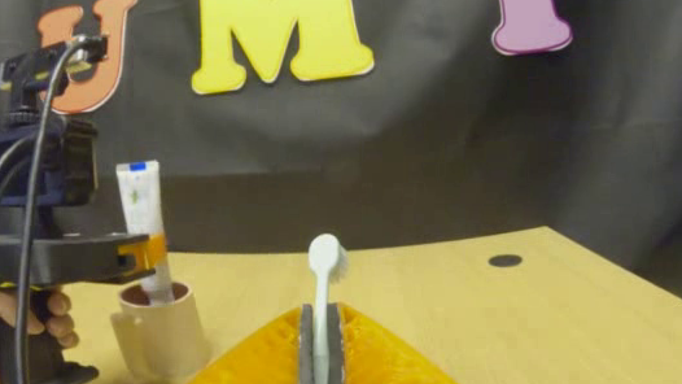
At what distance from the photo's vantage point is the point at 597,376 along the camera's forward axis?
30.6 centimetres

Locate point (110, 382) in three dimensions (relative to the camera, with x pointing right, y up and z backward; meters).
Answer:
(-0.241, -0.249, -0.360)

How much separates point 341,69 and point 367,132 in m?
0.134

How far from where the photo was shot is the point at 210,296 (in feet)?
1.994

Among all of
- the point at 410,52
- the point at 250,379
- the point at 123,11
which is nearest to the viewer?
the point at 250,379

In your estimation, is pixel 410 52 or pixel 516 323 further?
pixel 410 52

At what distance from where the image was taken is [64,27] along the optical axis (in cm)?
78.0

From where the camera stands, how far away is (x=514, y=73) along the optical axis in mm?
649

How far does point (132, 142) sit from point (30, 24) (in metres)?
0.525

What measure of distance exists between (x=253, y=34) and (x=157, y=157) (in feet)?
1.115

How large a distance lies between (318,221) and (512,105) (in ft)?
1.393

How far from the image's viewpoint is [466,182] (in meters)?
0.730

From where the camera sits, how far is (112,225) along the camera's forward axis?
2.735ft

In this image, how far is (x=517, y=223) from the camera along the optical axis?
75.0cm

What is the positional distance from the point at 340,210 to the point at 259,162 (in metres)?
0.179

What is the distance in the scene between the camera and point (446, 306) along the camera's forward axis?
52.1 cm

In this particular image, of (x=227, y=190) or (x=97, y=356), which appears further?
(x=227, y=190)

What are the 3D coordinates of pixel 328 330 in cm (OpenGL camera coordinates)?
(-0.4, -5.2, -13.1)

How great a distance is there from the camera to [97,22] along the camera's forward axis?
765 millimetres

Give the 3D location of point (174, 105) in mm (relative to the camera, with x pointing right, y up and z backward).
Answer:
(-331, 185, -759)

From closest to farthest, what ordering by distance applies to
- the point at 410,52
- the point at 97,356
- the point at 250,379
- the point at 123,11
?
the point at 250,379 → the point at 97,356 → the point at 410,52 → the point at 123,11

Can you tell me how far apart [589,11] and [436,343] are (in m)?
0.674

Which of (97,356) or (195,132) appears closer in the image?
(97,356)
